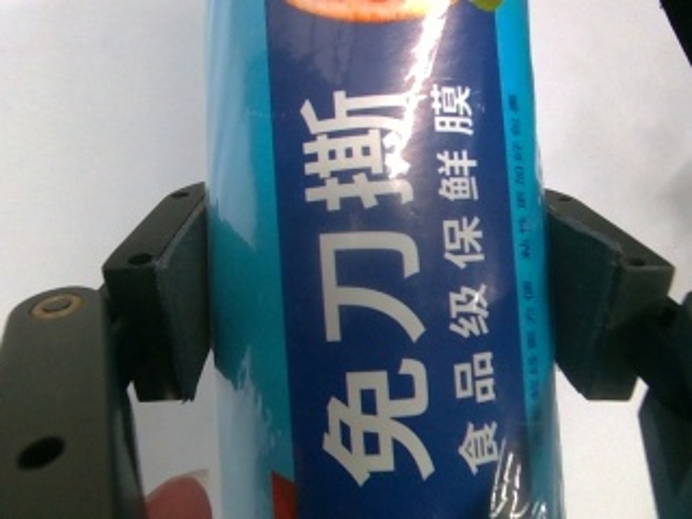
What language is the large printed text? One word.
Chinese
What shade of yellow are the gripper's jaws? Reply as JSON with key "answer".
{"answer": "The jaws aren't yellow; they are dark grey or black."}
With the surface at 504,195 as zero, what's the depth of the surface at 96,275? Measure in meters.
Approx. 0.078m
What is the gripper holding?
It is holding a shiny blue package of cling film between its jaws.
What's the depth of the tube near 392,269 in this frame? Measure in meters.
Approx. 0.073m
